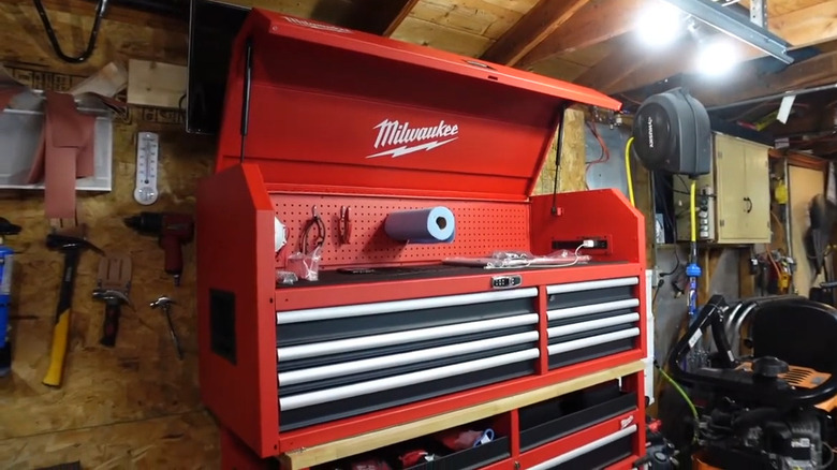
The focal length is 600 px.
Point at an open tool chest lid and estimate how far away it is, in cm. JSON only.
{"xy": [386, 115], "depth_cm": 175.7}
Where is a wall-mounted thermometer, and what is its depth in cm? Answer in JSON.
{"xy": [146, 167], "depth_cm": 171.8}
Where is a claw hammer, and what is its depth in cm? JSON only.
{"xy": [64, 300], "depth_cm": 159.7}
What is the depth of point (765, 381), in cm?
236.4
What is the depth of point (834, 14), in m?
2.117
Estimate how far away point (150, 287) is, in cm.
171.5
